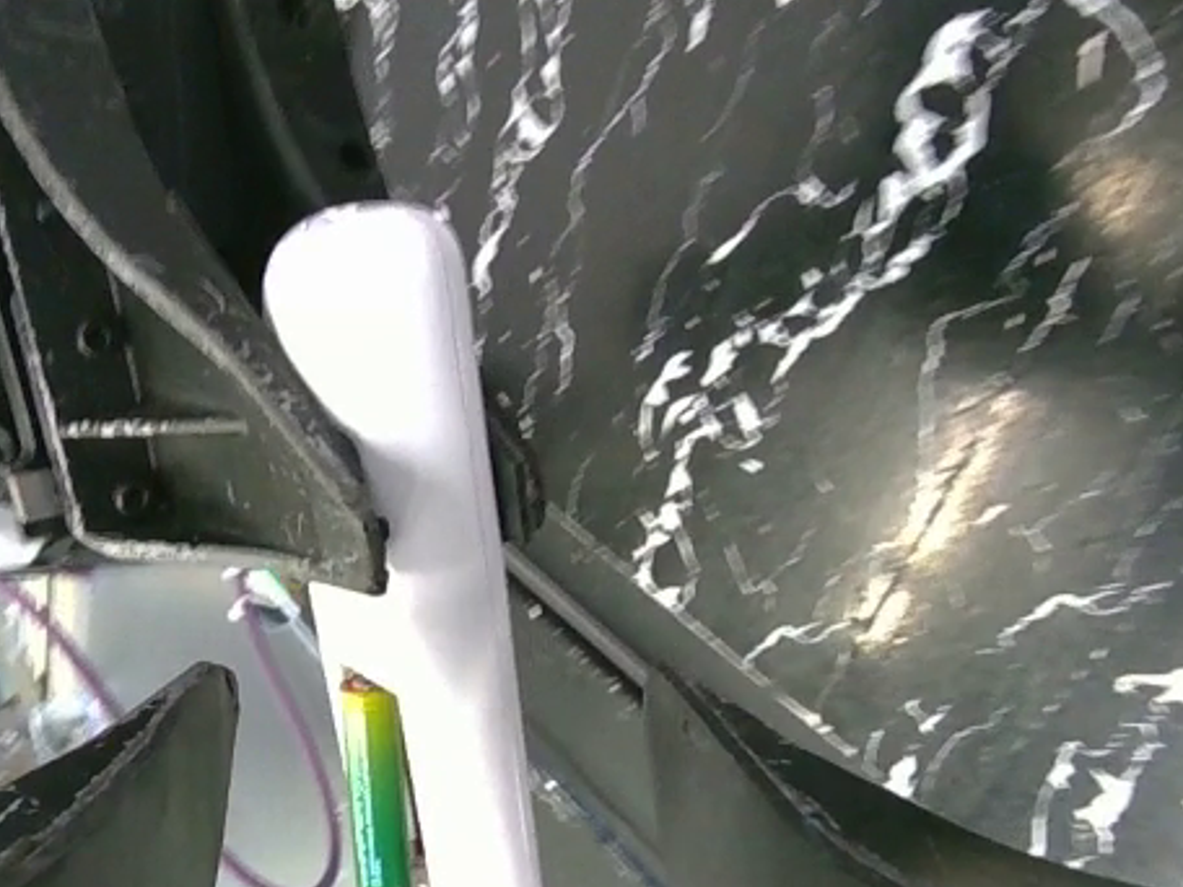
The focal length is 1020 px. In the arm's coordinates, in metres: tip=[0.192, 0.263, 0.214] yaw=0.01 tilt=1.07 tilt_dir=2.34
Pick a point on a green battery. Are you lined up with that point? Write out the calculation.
Green battery: pixel (374, 748)
Going straight down, the gripper lands at: (1031, 539)
Error right in the picture ≈ -0.025 m
Error up in the picture ≈ -0.018 m
Picture right, in the arm's axes = (cos(yaw), sin(yaw)) = (cos(0.01), sin(0.01)) = (1.000, 0.010)
Picture up, in the arm's axes = (-sin(yaw), cos(yaw)) = (-0.010, 1.000)
Move = error right × picture right + error up × picture up = -0.025 × (1.000, 0.010) + (-0.018) × (-0.010, 1.000) = (-0.025, -0.018) m
Target = tip + move = (0.192, 0.263) + (-0.025, -0.018) = (0.167, 0.245) m
Distance to move = √((-0.025)² + (-0.018)²) = 0.031 m
Lined up (within 0.02 m)? 0.031 ≥ 0.02, so no
